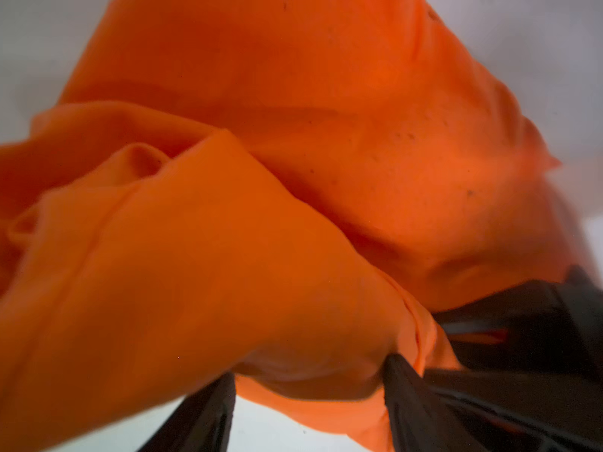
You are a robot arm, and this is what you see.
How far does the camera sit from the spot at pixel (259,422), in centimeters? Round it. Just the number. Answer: 17
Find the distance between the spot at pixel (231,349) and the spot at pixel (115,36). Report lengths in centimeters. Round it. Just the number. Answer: 11
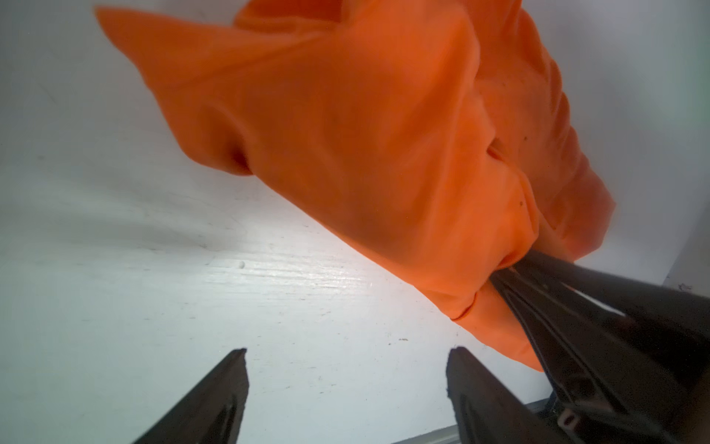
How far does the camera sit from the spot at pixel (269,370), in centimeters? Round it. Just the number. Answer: 16
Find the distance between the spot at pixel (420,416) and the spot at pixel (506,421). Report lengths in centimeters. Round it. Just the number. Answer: 24
